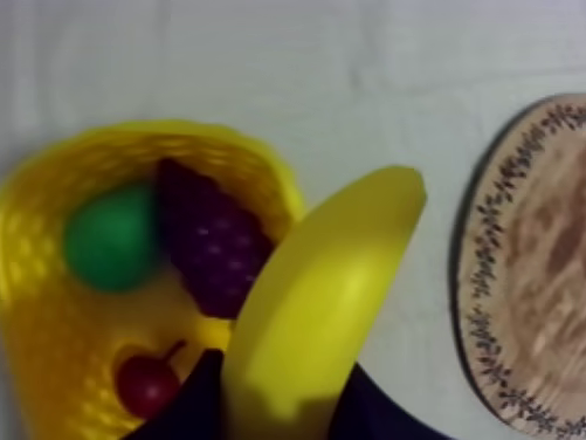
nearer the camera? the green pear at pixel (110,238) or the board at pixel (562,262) the green pear
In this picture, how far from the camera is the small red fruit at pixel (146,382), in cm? 29.4 cm
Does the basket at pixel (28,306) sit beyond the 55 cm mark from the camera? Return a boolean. false
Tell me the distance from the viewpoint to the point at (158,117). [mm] 337 mm
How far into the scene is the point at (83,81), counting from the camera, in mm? 334 mm
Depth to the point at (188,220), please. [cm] 28.4 cm
